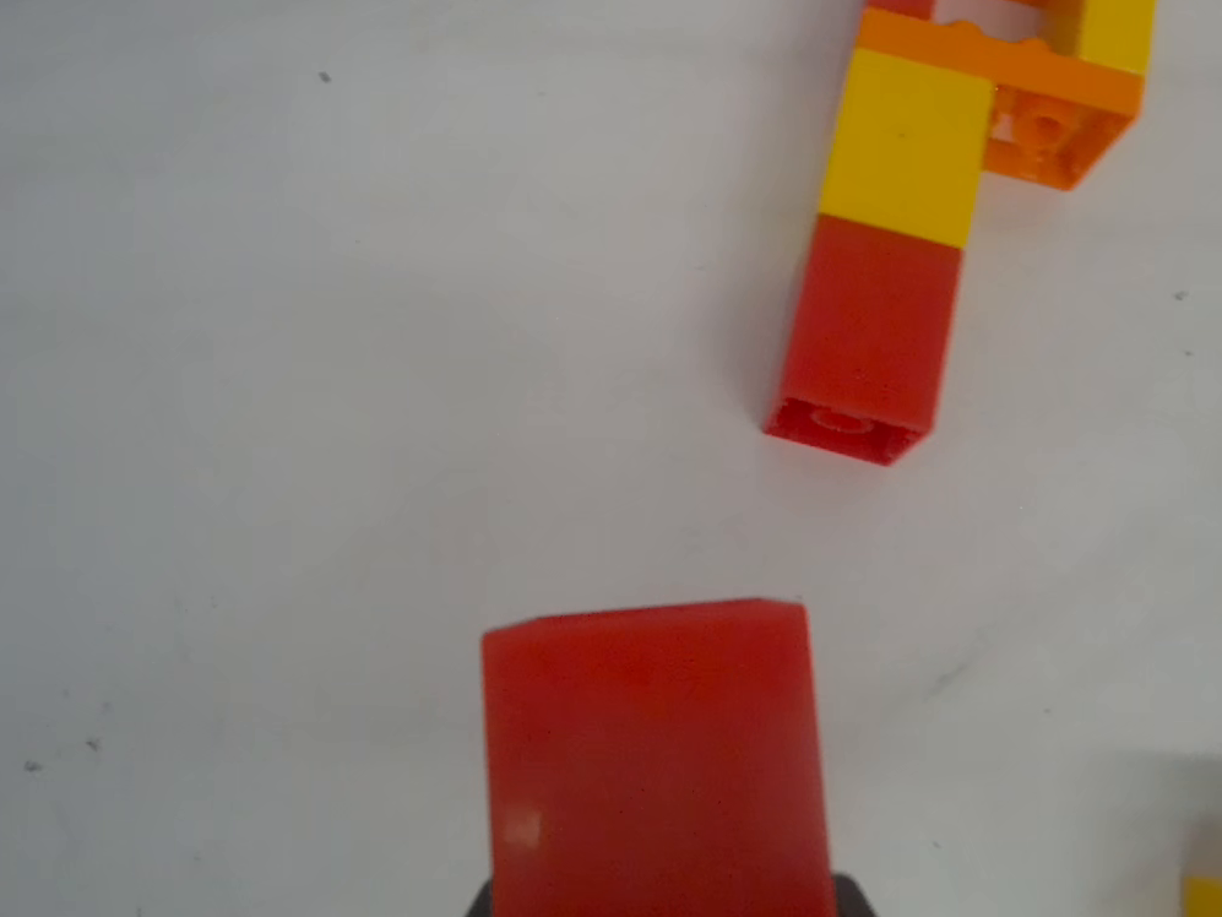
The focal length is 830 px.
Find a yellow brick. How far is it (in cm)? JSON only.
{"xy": [917, 117], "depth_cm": 17.7}
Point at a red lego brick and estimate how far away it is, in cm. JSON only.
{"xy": [655, 760], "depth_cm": 7.7}
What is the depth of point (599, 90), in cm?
21.2
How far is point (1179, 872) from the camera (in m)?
0.178
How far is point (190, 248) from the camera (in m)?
0.202
